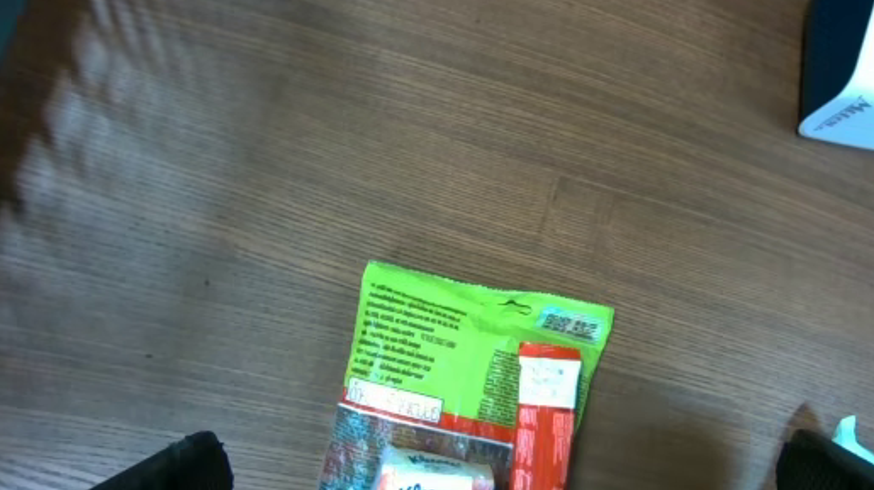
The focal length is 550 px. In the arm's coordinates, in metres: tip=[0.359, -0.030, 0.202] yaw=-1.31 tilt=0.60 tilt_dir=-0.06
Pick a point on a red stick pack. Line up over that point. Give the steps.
Red stick pack: pixel (542, 436)
Spot straight below the gripper: (424, 372)
Error right in the image ≈ 0.060 m
Error up in the image ≈ -0.032 m
Image right, in the arm's axes = (cos(yaw), sin(yaw)) = (cos(-1.31), sin(-1.31)) = (0.258, -0.966)
Image up, in the arm's axes = (-sin(yaw), cos(yaw)) = (0.966, 0.258)
Move = error right × image right + error up × image up = 0.060 × (0.258, -0.966) + (-0.032) × (0.966, 0.258) = (-0.015, -0.066) m
Goal = tip + move = (0.359, -0.030) + (-0.015, -0.066) = (0.344, -0.096) m
Distance to move = √((-0.015)² + (-0.066)²) = 0.068 m
Lined up to begin with (within 0.02 m)? 0.068 ≥ 0.02, so no
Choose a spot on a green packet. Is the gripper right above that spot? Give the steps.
Green packet: pixel (443, 328)
Spot straight below the gripper: (424, 372)
Error right in the image ≈ 0.009 m
Error up in the image ≈ 0.023 m
Image right, in the arm's axes = (cos(yaw), sin(yaw)) = (cos(-1.31), sin(-1.31)) = (0.258, -0.966)
Image up, in the arm's axes = (-sin(yaw), cos(yaw)) = (0.966, 0.258)
Move = error right × image right + error up × image up = 0.009 × (0.258, -0.966) + 0.023 × (0.966, 0.258) = (0.025, -0.003) m
Goal = tip + move = (0.359, -0.030) + (0.025, -0.003) = (0.384, -0.033) m
Distance to move = √(0.025² + (-0.003)²) = 0.025 m
Lined up (within 0.02 m)? 0.025 ≥ 0.02, so no
